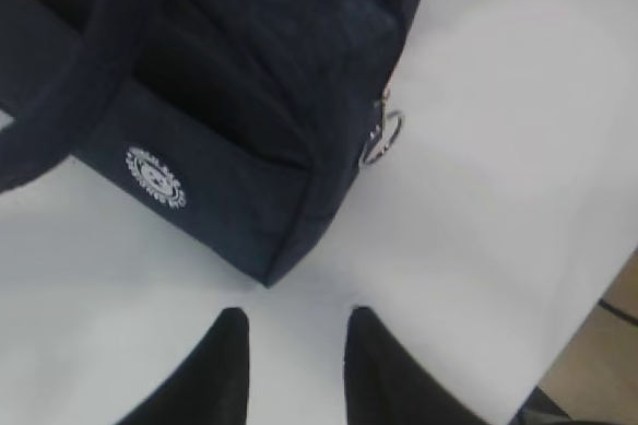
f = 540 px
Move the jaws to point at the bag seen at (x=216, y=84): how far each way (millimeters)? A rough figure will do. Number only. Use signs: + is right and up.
(-25, 48)

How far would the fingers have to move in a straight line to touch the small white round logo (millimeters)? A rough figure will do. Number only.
150

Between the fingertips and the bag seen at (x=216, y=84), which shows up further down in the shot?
the fingertips

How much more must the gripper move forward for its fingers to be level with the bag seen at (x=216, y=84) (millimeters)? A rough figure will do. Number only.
66

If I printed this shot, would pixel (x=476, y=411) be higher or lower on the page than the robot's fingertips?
lower

